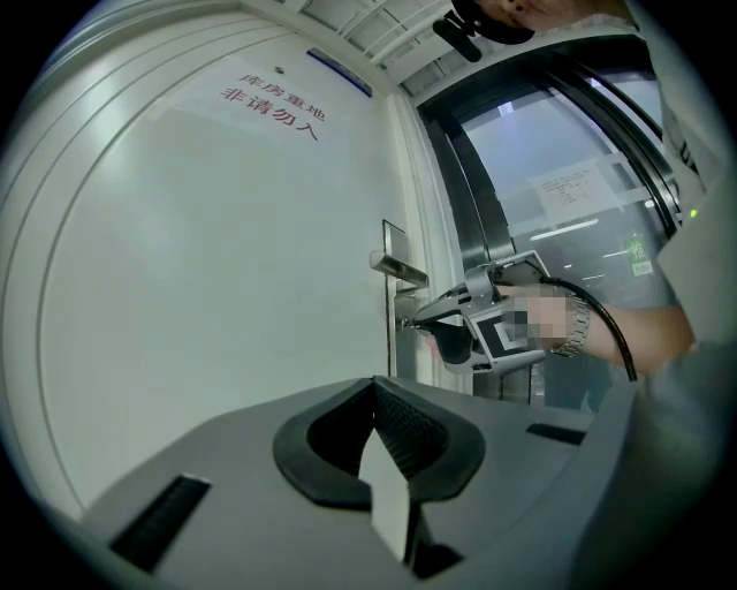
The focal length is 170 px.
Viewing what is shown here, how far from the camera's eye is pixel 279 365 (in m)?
0.16

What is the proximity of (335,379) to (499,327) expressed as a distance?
18.7 centimetres

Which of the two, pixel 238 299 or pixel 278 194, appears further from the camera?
pixel 278 194

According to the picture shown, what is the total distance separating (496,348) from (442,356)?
78 mm

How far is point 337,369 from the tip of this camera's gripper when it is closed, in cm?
11.5

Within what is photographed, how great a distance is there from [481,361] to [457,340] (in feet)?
0.15

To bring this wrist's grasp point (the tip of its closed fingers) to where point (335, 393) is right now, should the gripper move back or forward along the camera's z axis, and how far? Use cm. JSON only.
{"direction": "back", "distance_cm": 2.7}

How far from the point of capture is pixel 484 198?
628 mm

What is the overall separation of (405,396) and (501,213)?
819 mm

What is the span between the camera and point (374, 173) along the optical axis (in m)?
0.34

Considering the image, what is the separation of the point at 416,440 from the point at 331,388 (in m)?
0.05

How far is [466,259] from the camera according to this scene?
1.906 feet

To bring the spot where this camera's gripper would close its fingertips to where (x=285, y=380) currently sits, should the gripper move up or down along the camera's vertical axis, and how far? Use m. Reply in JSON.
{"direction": "down", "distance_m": 0.035}

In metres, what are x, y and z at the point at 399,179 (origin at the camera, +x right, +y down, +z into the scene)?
(0.077, -0.307, 0.405)

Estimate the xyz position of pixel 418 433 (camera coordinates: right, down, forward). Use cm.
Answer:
(2.2, 6.3, 6.6)

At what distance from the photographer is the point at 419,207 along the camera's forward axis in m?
0.39

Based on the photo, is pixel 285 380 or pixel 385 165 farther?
pixel 385 165

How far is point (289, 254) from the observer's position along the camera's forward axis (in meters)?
0.19

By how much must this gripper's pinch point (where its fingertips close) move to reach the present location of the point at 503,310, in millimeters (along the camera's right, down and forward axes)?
(103, -41, 13)

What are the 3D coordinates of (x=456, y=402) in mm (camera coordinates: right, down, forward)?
(41, 51, 70)

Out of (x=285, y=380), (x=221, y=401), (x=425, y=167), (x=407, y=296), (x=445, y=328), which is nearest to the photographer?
(x=221, y=401)

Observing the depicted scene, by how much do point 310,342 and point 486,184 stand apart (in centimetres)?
92.2

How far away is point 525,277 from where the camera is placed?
0.585ft

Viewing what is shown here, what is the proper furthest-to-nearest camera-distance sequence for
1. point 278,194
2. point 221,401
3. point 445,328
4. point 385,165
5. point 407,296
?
1. point 385,165
2. point 407,296
3. point 445,328
4. point 278,194
5. point 221,401

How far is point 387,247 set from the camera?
313 mm

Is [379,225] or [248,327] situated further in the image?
[379,225]

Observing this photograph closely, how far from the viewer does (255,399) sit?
0.441ft
